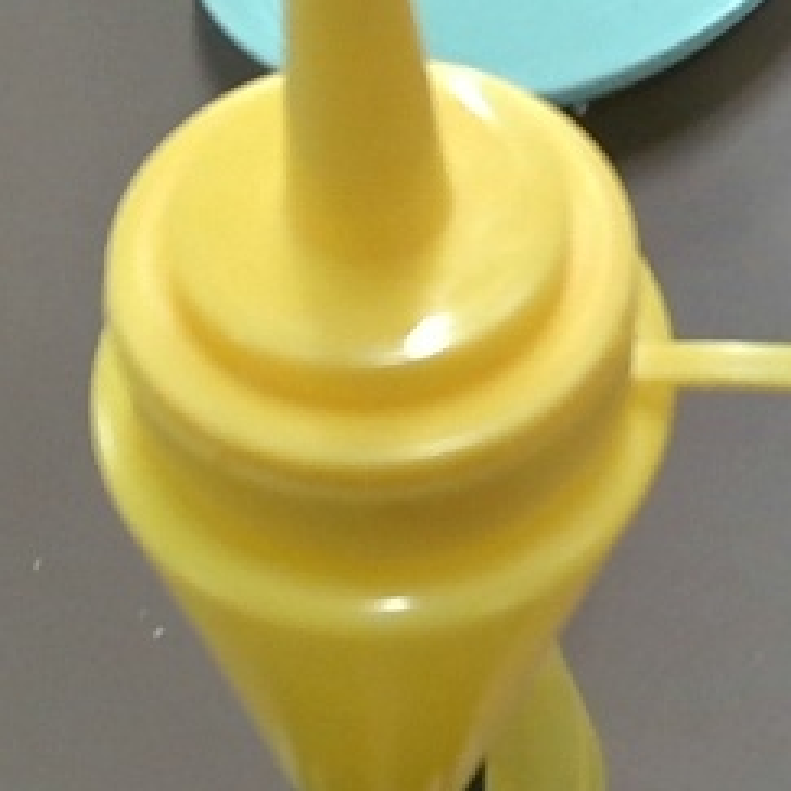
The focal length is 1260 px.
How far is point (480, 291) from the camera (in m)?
0.103
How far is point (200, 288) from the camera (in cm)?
10.3
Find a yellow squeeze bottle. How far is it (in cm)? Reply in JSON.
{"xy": [375, 431], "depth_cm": 10.3}
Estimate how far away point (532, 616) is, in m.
0.118
